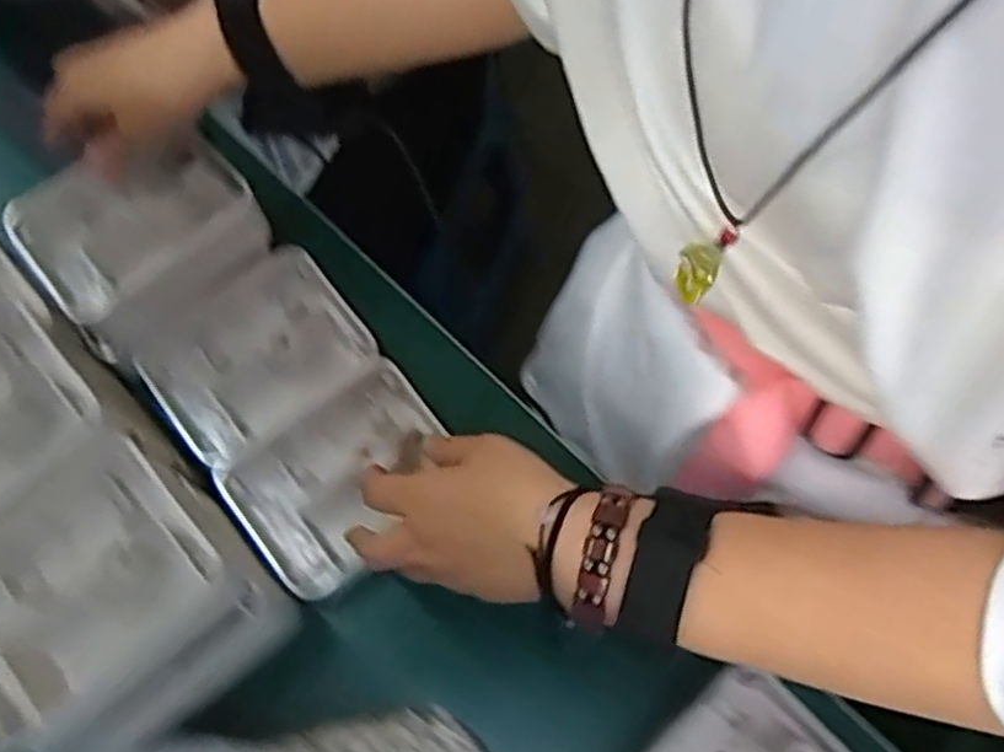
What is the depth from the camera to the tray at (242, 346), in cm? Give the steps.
Opposite edges: (172, 429), (341, 296)
Real size across the view ~ 14.0 cm
Apparent size = sqrt((341 - 172)**2 + (429 - 296)**2) = 215 px
Focal length ~ 800 px
Depth = focal length * real size / apparent size = 800 * 14.0 / 215 = 52.1 cm
